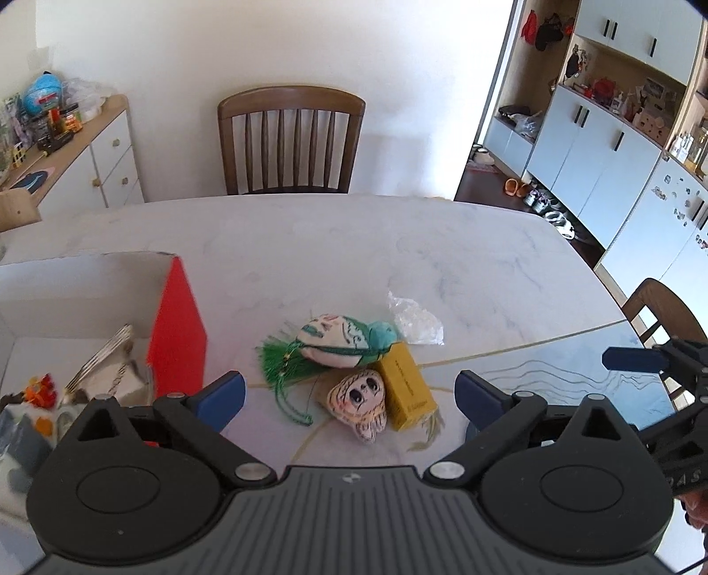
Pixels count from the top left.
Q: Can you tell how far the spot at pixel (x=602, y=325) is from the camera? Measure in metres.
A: roughly 0.393 m
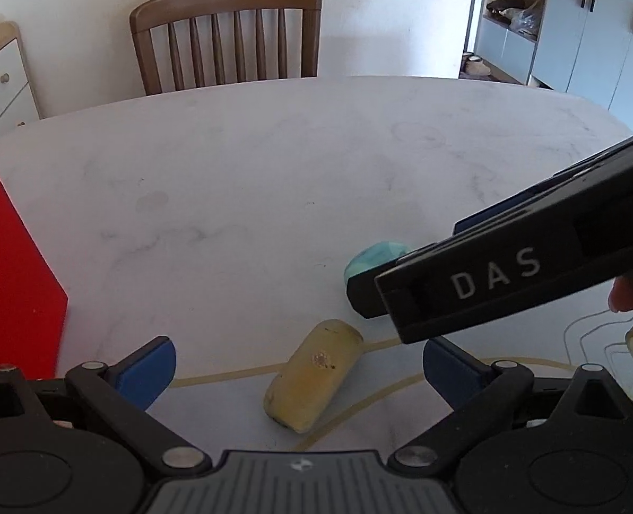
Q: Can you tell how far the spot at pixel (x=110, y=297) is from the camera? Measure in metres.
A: roughly 0.190 m
